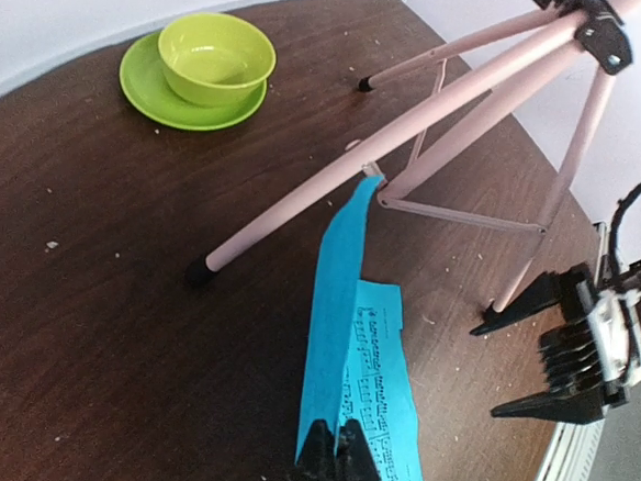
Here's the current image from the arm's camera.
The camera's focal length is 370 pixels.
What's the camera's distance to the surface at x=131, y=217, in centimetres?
Depth: 27.0 centimetres.
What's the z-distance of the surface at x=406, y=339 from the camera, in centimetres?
It's roughly 33.4 centimetres from the lens.
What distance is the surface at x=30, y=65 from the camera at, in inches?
It's roughly 10.7 inches from the lens.
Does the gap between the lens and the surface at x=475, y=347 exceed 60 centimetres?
No.
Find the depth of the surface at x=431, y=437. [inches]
11.9 inches, roughly.
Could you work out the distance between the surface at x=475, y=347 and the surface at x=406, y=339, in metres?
About 0.097 metres, straight-line.
